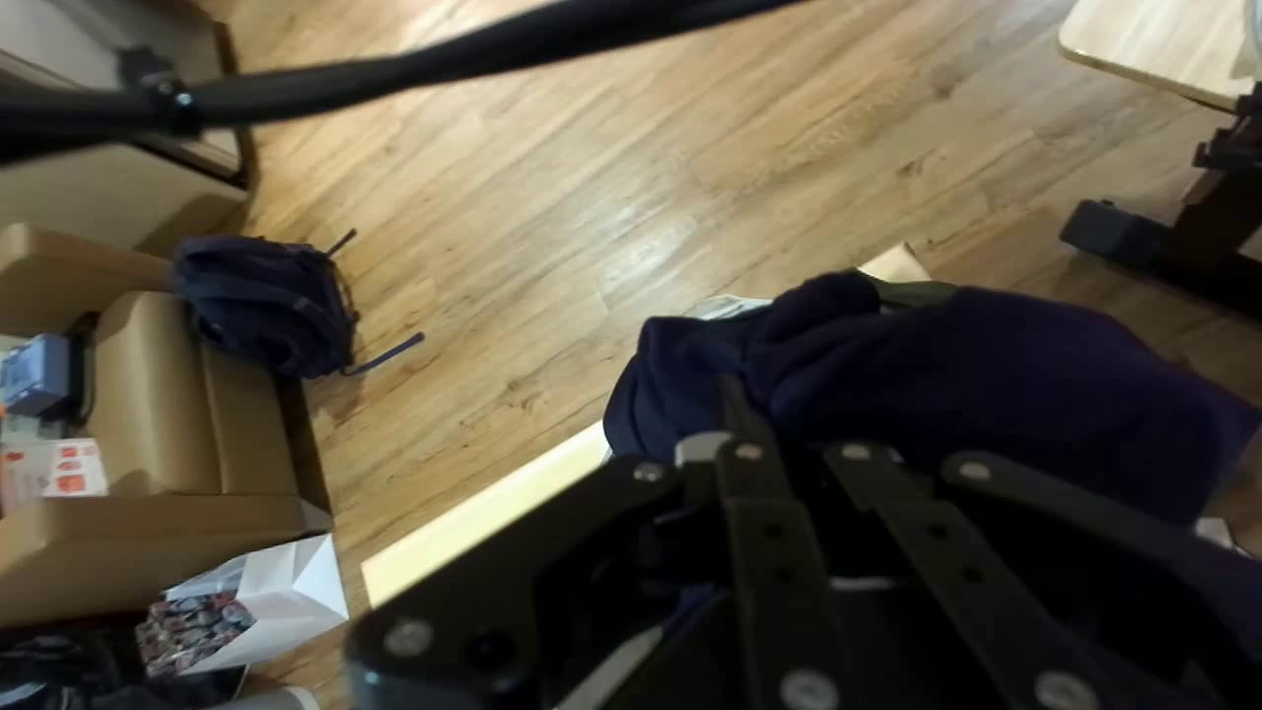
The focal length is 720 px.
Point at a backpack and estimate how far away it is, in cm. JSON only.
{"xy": [265, 305], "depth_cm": 181.1}
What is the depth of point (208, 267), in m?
1.73
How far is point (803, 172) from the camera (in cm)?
154.2
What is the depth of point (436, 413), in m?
1.86
